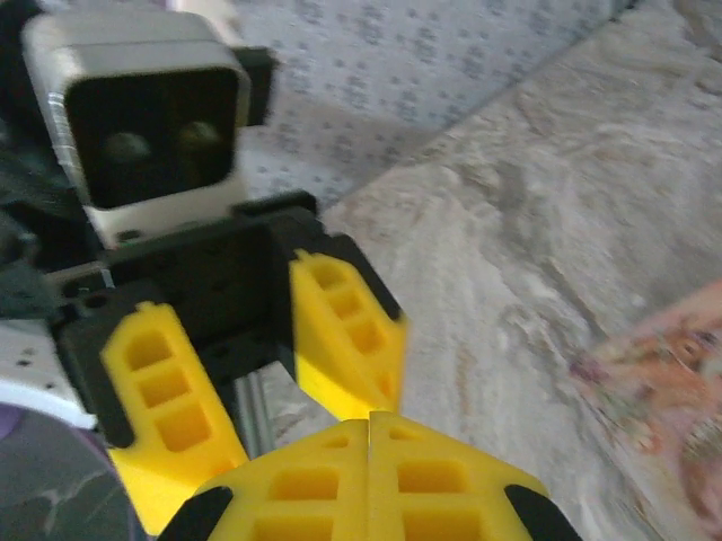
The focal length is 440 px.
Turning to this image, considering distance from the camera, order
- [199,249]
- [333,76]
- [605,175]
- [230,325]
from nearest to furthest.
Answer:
[199,249]
[230,325]
[605,175]
[333,76]

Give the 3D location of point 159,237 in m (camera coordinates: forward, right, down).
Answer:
(0.139, -0.064, -0.011)

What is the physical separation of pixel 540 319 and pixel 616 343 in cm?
12.5

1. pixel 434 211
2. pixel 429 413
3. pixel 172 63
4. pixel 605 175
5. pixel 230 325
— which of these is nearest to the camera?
pixel 172 63

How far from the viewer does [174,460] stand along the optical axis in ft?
0.321

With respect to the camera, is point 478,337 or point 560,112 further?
point 560,112

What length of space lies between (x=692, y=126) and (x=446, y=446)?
52.5 cm

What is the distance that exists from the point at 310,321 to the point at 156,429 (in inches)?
2.21

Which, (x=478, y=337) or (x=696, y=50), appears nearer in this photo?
(x=478, y=337)

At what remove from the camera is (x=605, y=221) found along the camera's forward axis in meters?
0.430

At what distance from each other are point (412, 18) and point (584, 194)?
1.097 feet

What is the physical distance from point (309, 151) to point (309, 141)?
1.6 cm

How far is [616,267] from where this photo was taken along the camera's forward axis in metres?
0.397

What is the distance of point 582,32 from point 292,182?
0.508 m

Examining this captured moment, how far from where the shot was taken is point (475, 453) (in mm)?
73

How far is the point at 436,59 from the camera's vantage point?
633mm

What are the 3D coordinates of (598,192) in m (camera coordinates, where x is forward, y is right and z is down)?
(0.453, 0.244, -0.082)

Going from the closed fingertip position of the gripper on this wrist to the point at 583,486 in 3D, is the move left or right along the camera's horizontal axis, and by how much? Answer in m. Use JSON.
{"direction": "right", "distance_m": 0.158}

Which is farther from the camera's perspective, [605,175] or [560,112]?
[560,112]

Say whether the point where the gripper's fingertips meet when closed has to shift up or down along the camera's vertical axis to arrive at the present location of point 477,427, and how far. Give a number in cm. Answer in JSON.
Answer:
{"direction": "down", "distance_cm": 9.7}

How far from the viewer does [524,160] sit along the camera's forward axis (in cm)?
52.8

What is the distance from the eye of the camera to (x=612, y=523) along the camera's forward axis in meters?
0.294

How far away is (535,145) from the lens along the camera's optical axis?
0.535 metres

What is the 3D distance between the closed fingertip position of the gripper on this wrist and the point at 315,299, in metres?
0.054

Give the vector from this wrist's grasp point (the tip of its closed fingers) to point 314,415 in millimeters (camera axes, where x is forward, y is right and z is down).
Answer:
(361, -51, 114)

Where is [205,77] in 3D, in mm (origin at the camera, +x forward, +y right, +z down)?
(108, -39, -48)

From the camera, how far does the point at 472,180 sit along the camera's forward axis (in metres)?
0.551
